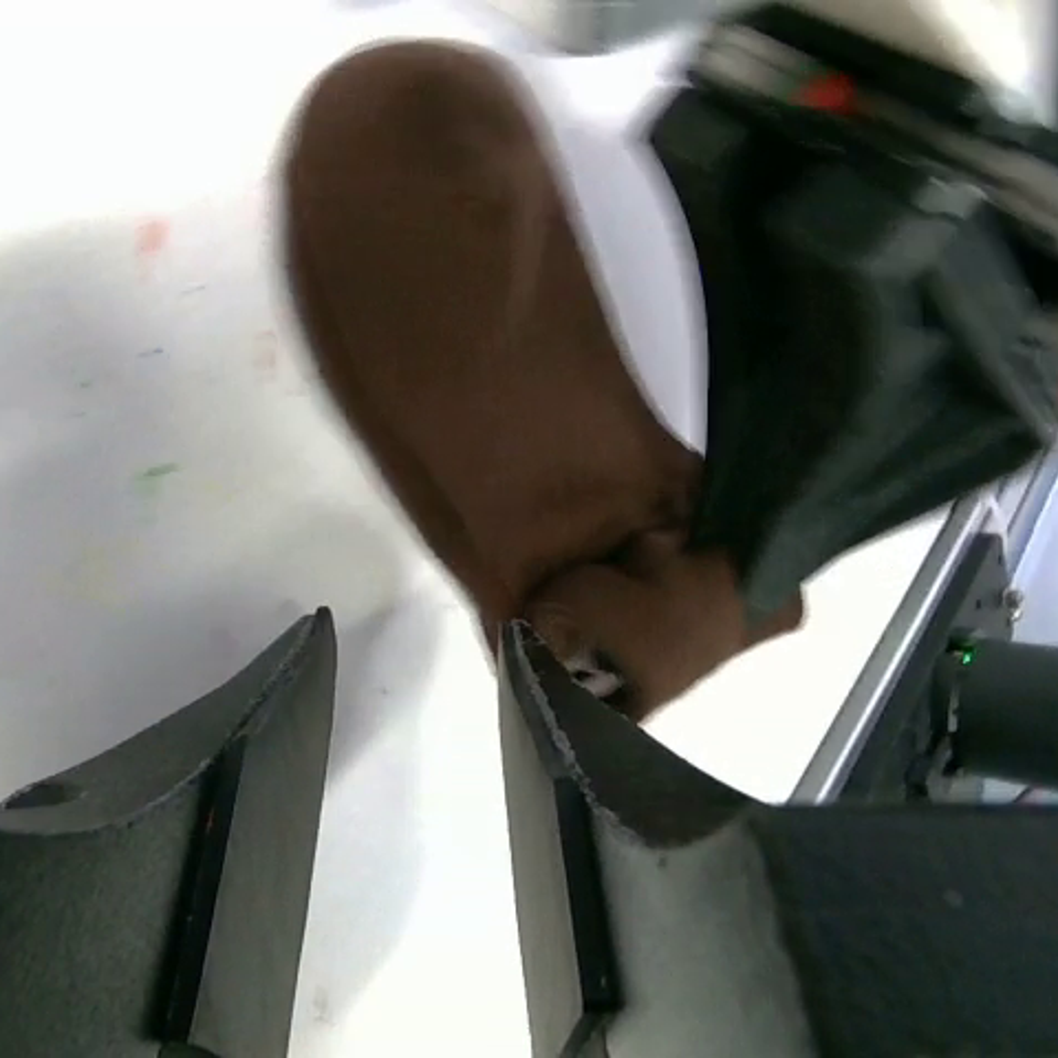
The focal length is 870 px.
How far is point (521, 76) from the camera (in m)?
0.203
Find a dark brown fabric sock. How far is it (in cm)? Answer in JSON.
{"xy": [463, 347], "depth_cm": 18.3}
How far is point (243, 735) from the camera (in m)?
0.092
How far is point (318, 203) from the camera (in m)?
0.160
